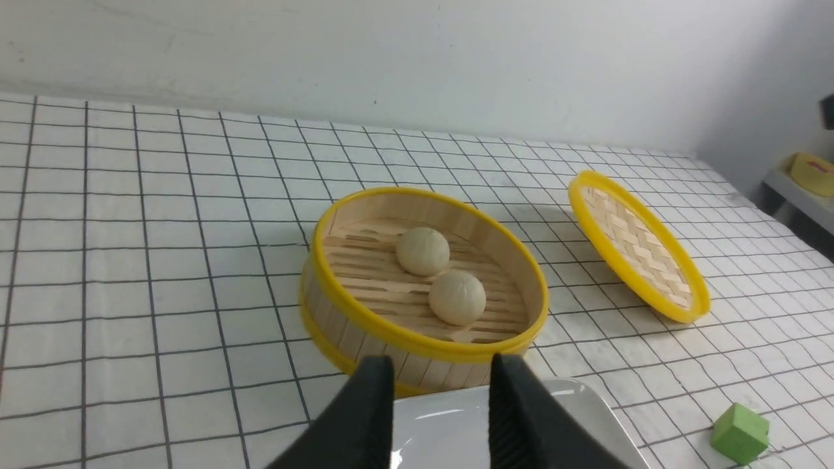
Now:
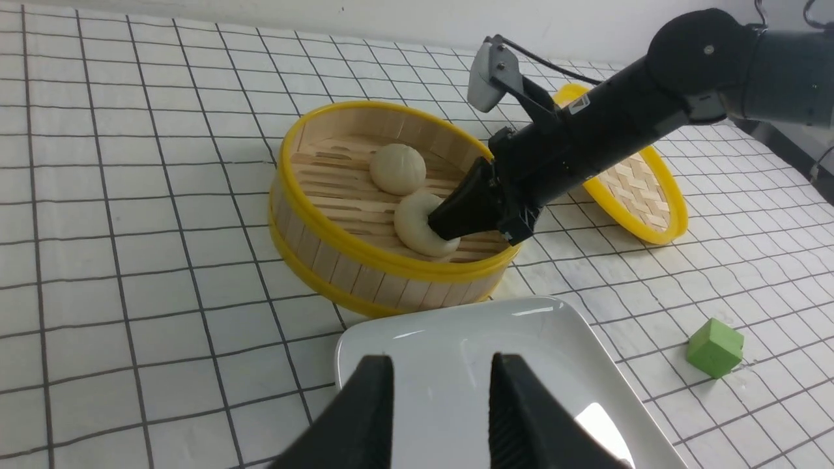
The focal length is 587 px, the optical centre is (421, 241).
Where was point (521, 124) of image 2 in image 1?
[543, 206]
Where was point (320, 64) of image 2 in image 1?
[353, 152]
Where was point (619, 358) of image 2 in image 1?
[642, 443]
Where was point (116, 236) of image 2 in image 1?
[156, 315]
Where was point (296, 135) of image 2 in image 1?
[328, 218]
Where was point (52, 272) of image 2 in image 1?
[96, 350]
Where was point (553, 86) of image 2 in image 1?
[573, 170]
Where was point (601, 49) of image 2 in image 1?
[619, 134]
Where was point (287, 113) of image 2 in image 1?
[320, 198]
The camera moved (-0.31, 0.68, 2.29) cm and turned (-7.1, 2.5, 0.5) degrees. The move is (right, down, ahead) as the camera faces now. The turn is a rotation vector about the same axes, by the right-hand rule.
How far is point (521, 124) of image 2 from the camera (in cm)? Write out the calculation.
In image 1: (543, 206)
Lens distortion: small
Corrected for the turn = (543, 206) rotated by (7.1, -2.5, -0.5) degrees = (517, 132)
Disparity in y = 132 - 124 = 8 px, too small to triangulate
Depth by eye ~ 76.4 cm
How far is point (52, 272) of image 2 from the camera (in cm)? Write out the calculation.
In image 1: (96, 350)
Lens distortion: small
Corrected for the turn = (96, 350) rotated by (7.1, -2.5, -0.5) degrees = (68, 281)
Disparity in x = 68 - 52 = 16 px
Pixels from centre = 68 - 421 = -353 px
Depth = (focal length * move right - pixels from centre * move ahead) / disparity = (587 * (-0.31) - (-353) * 2.29) / 16 = (-181.97 - (-808.37)) / 16 = 626.4 / 16 = 39.1 cm
